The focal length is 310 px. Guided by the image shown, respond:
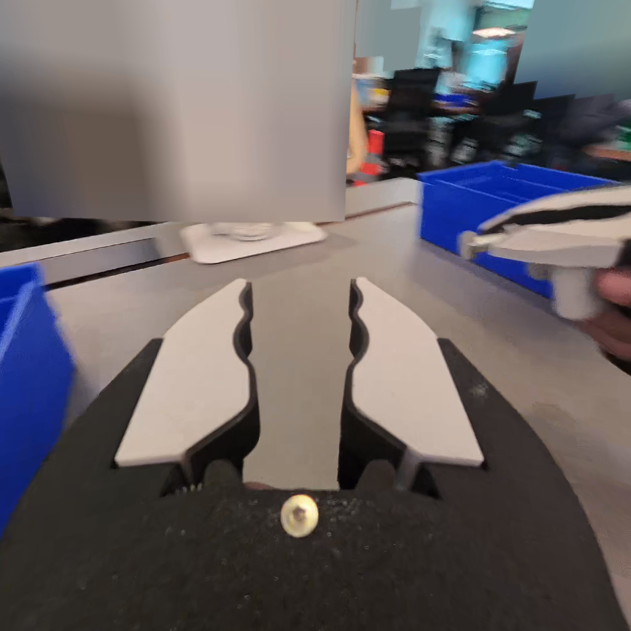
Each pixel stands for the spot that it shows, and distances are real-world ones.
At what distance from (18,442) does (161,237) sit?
432 millimetres

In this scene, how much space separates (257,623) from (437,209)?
52.2 centimetres

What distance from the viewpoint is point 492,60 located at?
4477mm

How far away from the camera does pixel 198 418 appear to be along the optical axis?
0.07 metres

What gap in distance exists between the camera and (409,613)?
0.137 feet

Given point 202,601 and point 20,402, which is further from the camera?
point 20,402

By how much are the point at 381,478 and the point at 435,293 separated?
1.228ft

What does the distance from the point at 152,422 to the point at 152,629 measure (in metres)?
0.04

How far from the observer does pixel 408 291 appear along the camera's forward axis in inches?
15.92

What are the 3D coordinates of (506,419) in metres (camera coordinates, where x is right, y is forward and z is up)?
(0.043, 0.071, -0.023)

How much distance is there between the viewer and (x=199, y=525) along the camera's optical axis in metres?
0.05

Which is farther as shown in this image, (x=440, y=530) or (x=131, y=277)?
(x=131, y=277)

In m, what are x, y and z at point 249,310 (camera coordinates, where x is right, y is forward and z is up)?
(-0.025, 0.114, 0.002)

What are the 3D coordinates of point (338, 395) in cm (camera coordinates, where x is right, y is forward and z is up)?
(2.0, 27.2, -6.9)

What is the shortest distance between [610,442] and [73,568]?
0.33 meters

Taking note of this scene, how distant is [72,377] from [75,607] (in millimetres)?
308

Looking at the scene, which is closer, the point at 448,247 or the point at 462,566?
the point at 462,566

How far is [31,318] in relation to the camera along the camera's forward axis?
0.686 ft

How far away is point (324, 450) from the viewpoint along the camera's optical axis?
232 mm

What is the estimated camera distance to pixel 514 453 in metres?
0.07

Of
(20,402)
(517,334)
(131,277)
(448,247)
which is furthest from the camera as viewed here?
(448,247)

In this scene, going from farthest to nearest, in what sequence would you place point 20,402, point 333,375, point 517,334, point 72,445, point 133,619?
1. point 517,334
2. point 333,375
3. point 20,402
4. point 72,445
5. point 133,619

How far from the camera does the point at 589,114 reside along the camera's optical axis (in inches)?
59.76
